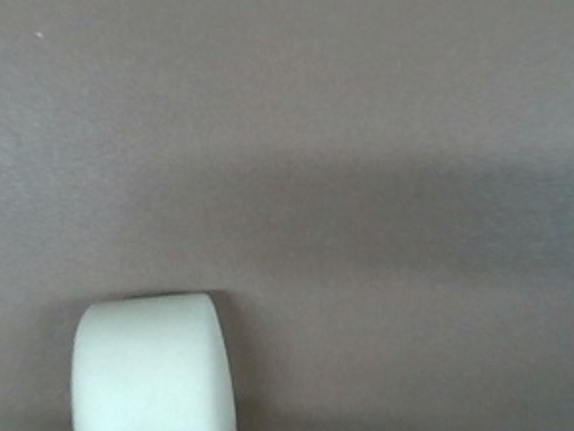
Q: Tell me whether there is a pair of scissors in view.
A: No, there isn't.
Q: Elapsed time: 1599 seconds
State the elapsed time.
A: The elapsed time is 1599 seconds.
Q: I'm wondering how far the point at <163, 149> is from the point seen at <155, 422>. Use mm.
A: Around 72 mm.
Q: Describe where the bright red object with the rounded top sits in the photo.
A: The object with the rounded top is pale greenish-white, not bright red, and it sits at the bottom left.
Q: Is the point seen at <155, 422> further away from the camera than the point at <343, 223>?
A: no
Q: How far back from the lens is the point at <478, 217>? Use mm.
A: I'd estimate 203 mm.
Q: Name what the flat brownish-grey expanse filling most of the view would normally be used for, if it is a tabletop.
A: Putting things on
